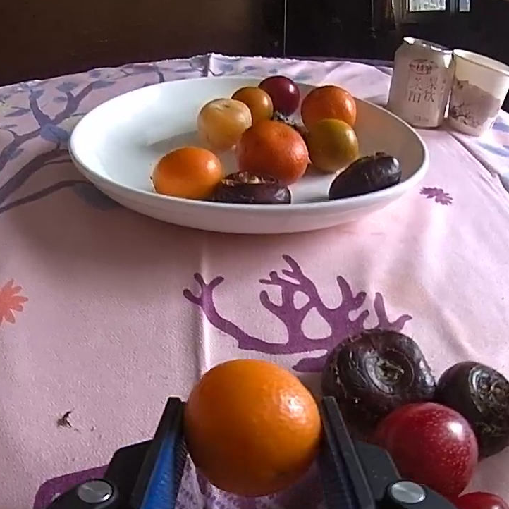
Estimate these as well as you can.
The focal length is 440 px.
Input: Which way would a fan aimed from the orange tangerine located at (252, 426) at the red passion fruit located at (428, 447) push the air, right or left as seen by the camera?
Output: right
Input: Cutting a strip off one side of this photo to lose the orange tangerine located at (252, 426) but keep the red passion fruit located at (428, 447), which side should I cut, left or right?
Output: left
